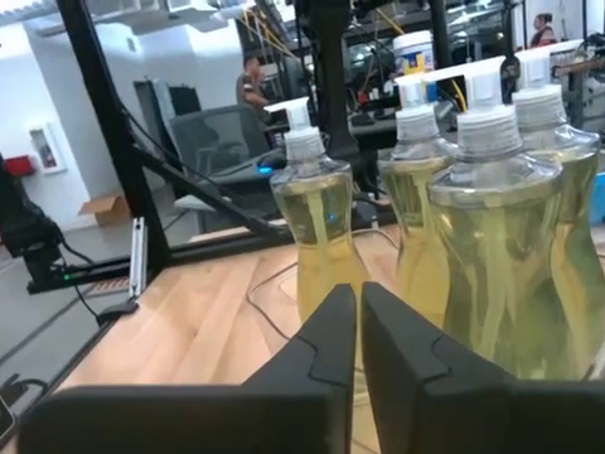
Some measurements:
> Guess how far point column 532, row 172 is from the lens. Use inches. Tell me briefly.
6.9 inches from the camera.
> Guess how far point column 267, row 355 is from the lens. Use inches. Tell me briefly.
17.6 inches from the camera.
> Guess how far point column 233, row 312 is from the lens. Use inches. Tell me briefly.
22.2 inches from the camera.
> Guess how far point column 309, row 303 is from the lens. Use inches. Tell me briefly.
12.6 inches from the camera.
> Guess how far point column 245, row 186 is from the lens. Use inches. Tell me briefly.
50.2 inches from the camera.
> Guess how far point column 121, row 59 is from the lens. Use inches. Tell me briefly.
214.7 inches from the camera.
> Length of the straight line joining point column 309, row 303 and point column 267, row 355 in inches? Tell me briefly.
That's roughly 6.2 inches.
